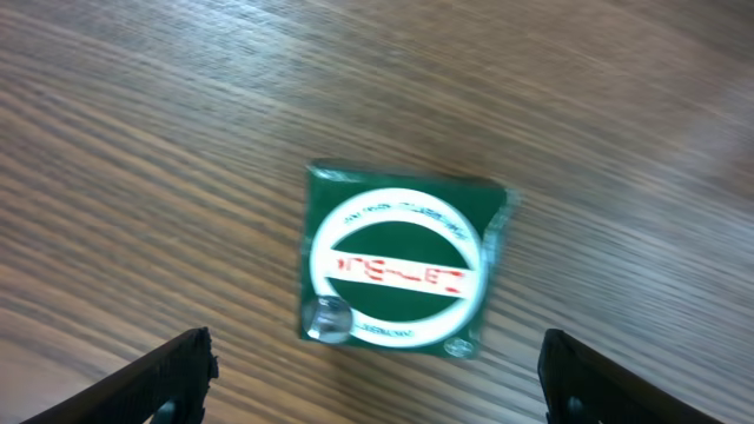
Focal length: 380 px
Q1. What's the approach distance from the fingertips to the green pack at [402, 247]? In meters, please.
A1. 0.044m

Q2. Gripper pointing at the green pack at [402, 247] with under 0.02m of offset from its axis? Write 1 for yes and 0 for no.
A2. 1

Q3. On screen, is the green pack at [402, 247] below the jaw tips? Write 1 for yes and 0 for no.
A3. 0

